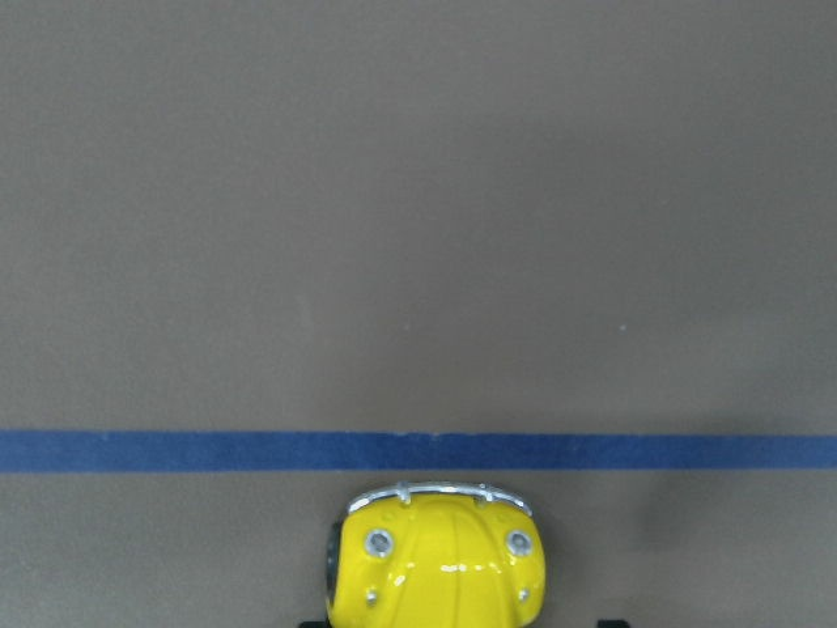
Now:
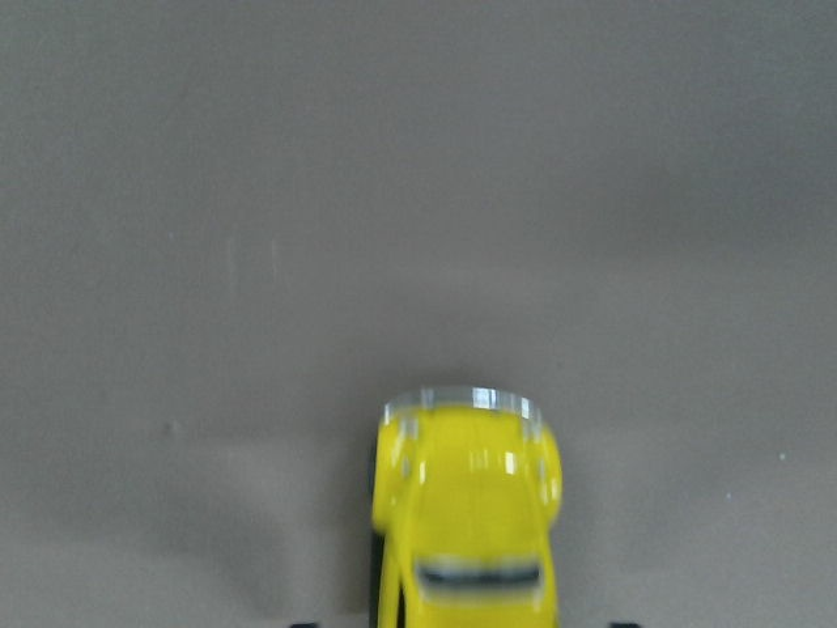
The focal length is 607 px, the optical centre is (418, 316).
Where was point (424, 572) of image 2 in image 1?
out of view
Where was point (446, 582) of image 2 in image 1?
out of view
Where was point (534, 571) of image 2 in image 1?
out of view
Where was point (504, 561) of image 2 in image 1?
out of view
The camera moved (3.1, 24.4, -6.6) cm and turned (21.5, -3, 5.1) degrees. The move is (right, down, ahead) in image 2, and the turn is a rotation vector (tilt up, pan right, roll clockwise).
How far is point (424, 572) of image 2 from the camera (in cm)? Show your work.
Match in image 1: out of view, so can't triangulate
Depth ≈ 14.1 cm
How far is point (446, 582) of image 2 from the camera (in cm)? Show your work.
Match in image 1: out of view, so can't triangulate
Depth ≈ 13.9 cm
